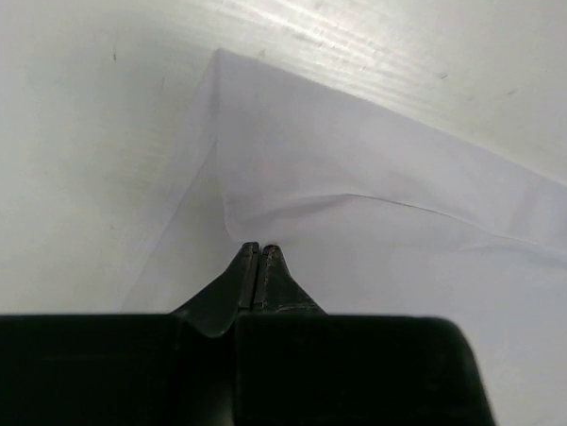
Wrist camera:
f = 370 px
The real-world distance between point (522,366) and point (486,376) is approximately 24 millimeters.
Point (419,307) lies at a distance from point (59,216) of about 218 millimeters.
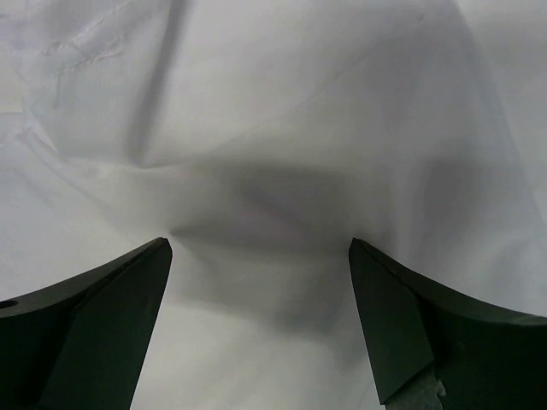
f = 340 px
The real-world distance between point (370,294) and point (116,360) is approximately 86 millimeters.
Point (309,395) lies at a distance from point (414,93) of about 172 millimeters.
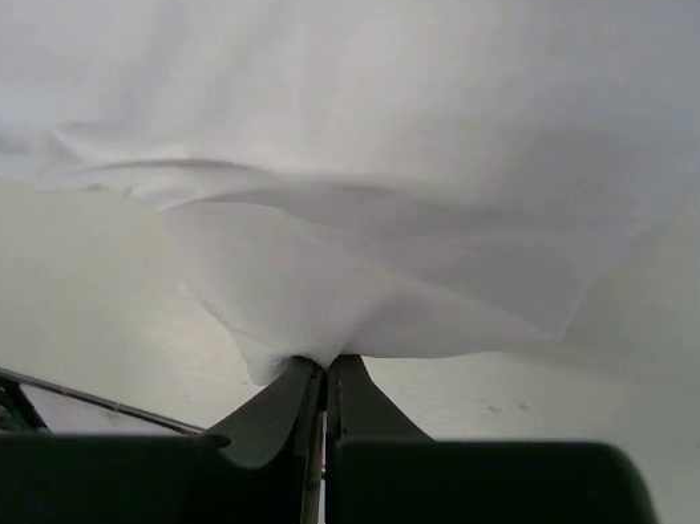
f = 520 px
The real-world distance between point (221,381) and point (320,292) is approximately 131 millimeters.
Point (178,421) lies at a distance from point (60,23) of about 276 millimeters.
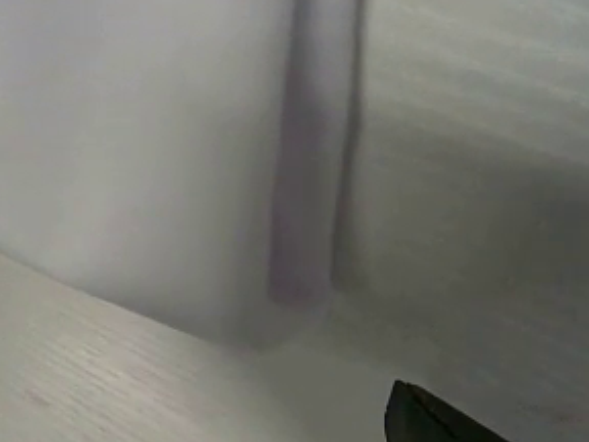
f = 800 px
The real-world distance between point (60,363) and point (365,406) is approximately 105 millimeters.
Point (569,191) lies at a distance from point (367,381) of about 61 millimeters.
